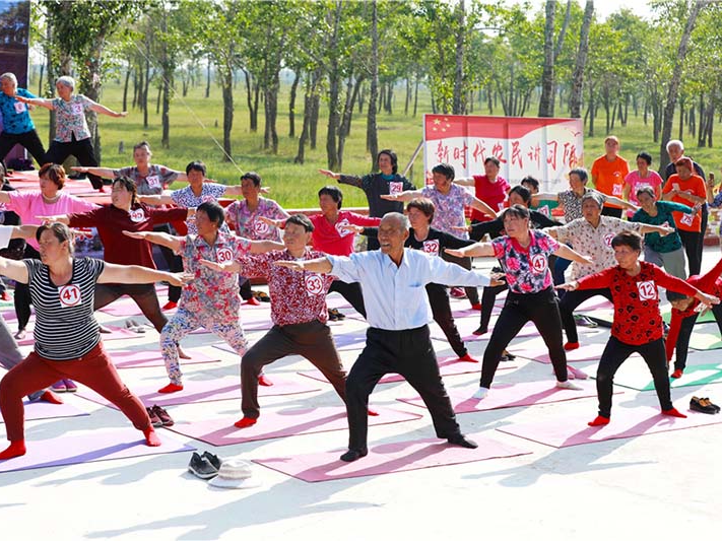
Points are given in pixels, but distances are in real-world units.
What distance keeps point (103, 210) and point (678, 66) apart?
1052 inches

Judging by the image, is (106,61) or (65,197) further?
(106,61)

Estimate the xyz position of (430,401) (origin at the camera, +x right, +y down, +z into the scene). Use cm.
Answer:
(50, 95, 822)

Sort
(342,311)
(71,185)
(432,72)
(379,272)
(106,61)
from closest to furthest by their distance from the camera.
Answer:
(379,272)
(342,311)
(71,185)
(106,61)
(432,72)

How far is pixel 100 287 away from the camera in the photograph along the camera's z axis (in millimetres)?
10606

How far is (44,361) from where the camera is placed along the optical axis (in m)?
7.69

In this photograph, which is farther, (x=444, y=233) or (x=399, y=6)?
(x=399, y=6)

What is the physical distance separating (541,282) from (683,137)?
69.1 m

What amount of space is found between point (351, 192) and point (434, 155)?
16.7 m

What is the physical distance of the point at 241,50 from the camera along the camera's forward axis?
51.5 meters

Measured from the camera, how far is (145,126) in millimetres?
59439

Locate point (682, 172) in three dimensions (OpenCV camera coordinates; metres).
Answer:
(4.25, -1.30, 15.00)

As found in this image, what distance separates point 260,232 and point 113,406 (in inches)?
138

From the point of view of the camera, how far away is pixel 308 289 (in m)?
8.65

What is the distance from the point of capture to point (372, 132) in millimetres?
39413

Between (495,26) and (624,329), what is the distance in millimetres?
31374

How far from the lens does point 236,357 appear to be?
38.2ft

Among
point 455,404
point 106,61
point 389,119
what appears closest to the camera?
point 455,404

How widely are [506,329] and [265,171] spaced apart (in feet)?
110

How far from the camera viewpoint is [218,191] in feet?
44.6

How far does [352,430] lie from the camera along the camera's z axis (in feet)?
26.1

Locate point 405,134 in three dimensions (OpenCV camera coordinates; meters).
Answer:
(2.64, -8.04, 66.91)

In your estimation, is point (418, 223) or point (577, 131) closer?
point (418, 223)
